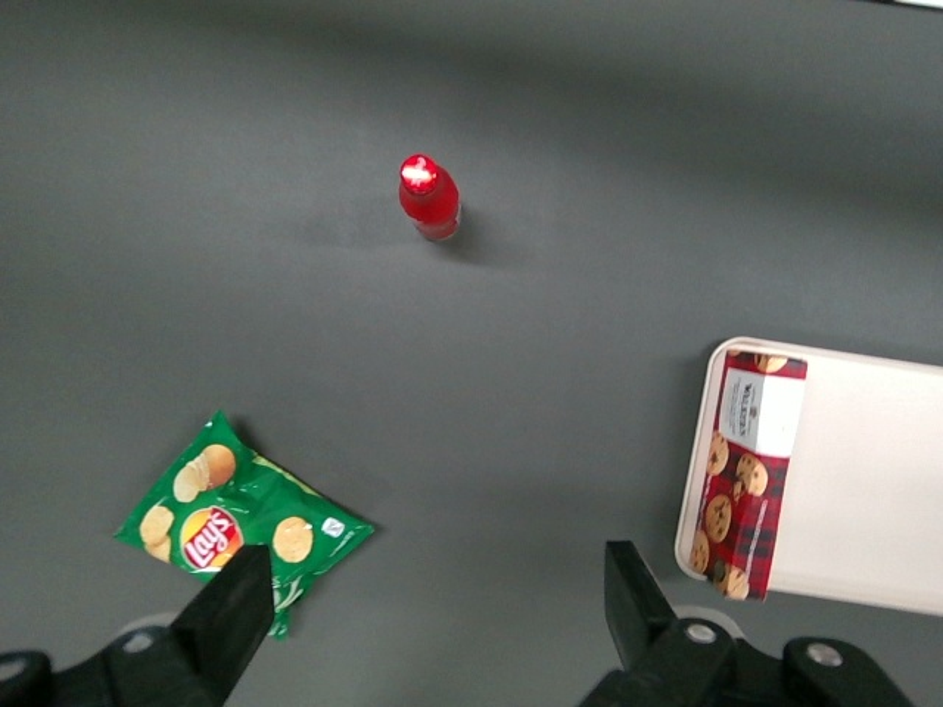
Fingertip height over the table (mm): 452
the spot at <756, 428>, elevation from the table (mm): 90
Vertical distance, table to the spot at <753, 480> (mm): 95
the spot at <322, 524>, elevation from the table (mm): 49
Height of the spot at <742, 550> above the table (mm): 96
